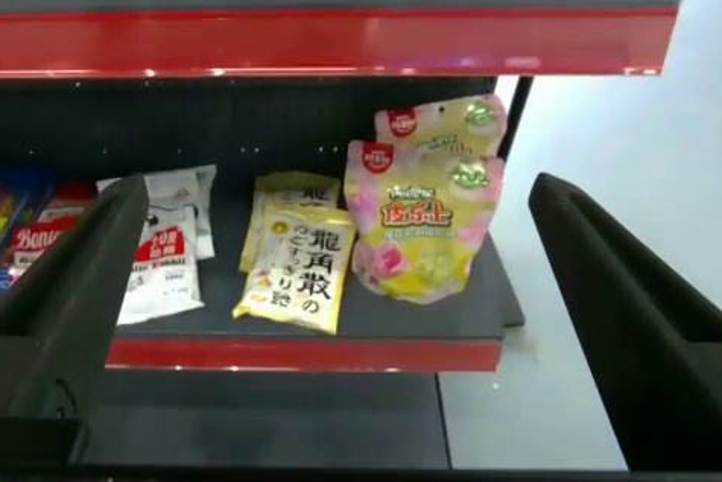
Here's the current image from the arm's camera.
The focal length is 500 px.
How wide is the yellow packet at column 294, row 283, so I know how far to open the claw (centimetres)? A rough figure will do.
12

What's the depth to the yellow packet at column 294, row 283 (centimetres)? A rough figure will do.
64

